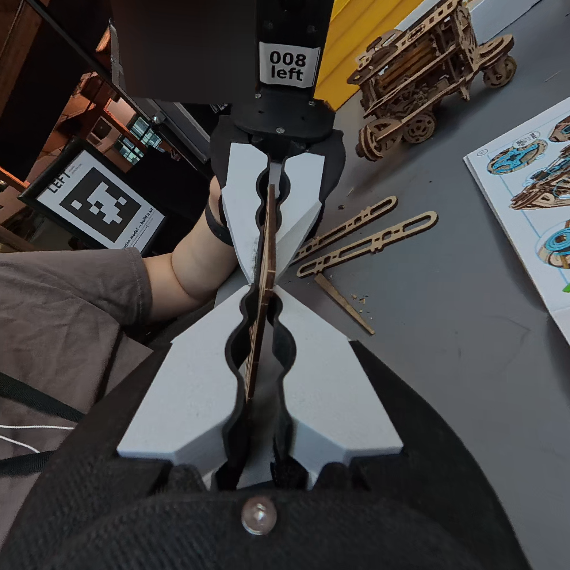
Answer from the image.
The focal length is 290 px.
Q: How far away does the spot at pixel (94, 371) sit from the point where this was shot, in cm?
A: Somewhere near 30.6 centimeters.
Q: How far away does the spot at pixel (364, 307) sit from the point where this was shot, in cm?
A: Somewhere near 21.7 centimeters.
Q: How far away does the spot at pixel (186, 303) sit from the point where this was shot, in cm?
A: Somewhere near 45.5 centimeters.
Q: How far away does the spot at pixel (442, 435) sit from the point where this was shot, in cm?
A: Somewhere near 6.7 centimeters.
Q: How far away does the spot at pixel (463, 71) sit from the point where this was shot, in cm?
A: Somewhere near 27.0 centimeters.
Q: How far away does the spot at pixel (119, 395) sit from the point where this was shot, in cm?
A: Somewhere near 7.2 centimeters.
